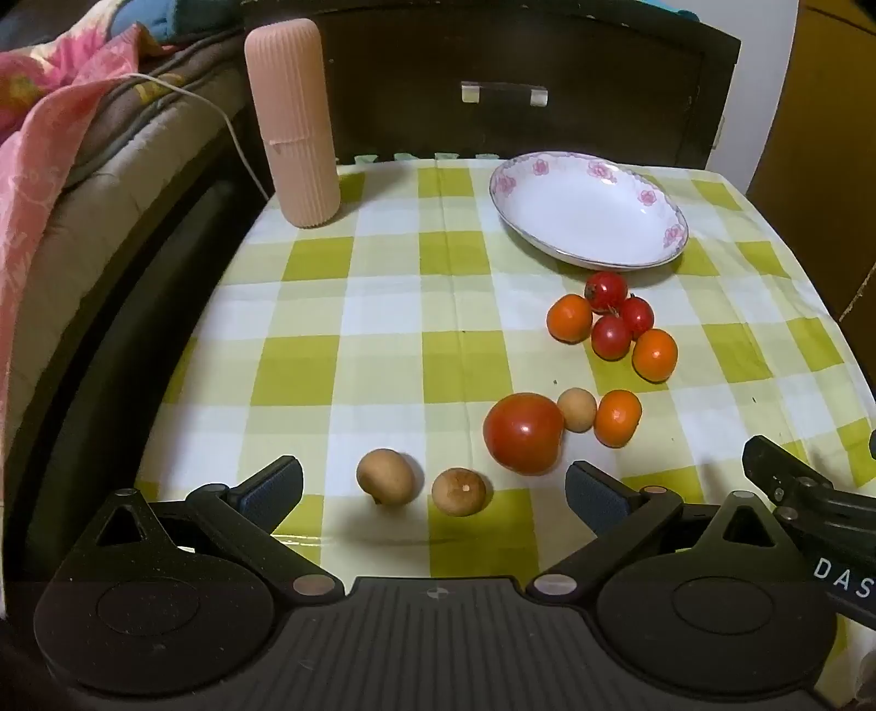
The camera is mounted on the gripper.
> Work out how far the small tan round fruit seen at (457, 490) is from the camera's viewpoint.
[A] 36.1 cm
[B] 18.9 cm
[C] 69.0 cm
B
> Could you tell me whether the small tan round fruit seen at (457, 490) would fit into a gap 1 cm wide?
[A] No
[B] Yes
A
> What gripper opening do I need for the big tomato seen at (524, 425)?
[A] 0.9 cm
[B] 4.0 cm
[C] 2.4 cm
[D] 1.5 cm
B
